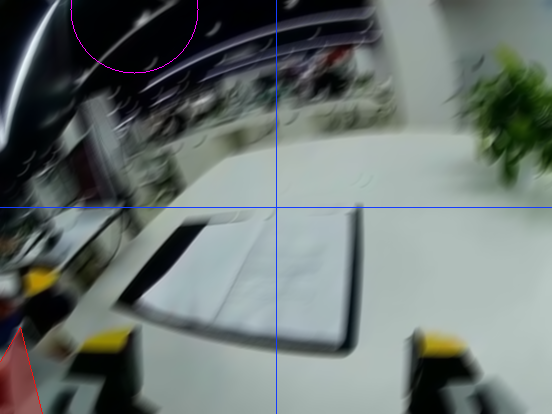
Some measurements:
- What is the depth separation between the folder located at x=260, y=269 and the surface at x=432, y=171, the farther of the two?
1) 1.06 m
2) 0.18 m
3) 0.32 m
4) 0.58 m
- 2) 0.18 m
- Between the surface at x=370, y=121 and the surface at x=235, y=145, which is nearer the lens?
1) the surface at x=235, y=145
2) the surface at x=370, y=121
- 1) the surface at x=235, y=145
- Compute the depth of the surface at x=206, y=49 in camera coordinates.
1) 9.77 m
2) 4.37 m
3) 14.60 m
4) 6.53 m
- 2) 4.37 m
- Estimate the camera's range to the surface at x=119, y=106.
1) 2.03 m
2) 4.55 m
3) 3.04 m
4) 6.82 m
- 2) 4.55 m
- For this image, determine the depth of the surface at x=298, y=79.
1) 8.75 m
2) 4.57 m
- 2) 4.57 m
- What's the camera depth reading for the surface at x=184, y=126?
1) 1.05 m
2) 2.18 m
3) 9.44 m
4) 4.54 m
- 4) 4.54 m
